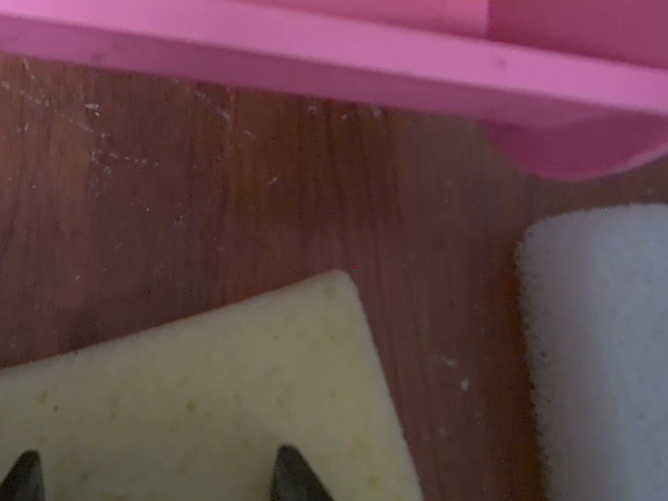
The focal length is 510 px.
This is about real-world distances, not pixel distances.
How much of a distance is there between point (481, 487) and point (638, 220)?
0.057 metres

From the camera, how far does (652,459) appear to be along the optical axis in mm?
106

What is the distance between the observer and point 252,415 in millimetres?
101

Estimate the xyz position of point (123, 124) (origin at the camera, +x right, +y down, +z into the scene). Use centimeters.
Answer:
(-5.2, -3.0, 11.8)

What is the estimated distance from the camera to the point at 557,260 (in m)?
0.118

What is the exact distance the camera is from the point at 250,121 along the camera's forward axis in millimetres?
123

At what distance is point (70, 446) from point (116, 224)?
0.049 meters

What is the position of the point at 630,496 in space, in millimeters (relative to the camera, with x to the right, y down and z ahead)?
(43, 35, 105)

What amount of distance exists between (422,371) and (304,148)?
52 millimetres

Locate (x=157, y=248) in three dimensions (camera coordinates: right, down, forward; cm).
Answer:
(-4.2, 0.0, 11.8)

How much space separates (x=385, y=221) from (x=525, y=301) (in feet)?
0.101

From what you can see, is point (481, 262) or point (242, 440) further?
point (481, 262)

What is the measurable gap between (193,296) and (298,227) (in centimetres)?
2.9

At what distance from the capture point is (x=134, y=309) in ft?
0.381

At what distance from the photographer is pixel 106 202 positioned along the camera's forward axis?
11.7 cm

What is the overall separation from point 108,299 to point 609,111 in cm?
9.8

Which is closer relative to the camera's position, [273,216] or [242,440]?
[242,440]

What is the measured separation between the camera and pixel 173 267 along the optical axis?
118 millimetres

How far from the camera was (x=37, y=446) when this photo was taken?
8.8cm

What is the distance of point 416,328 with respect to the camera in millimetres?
125
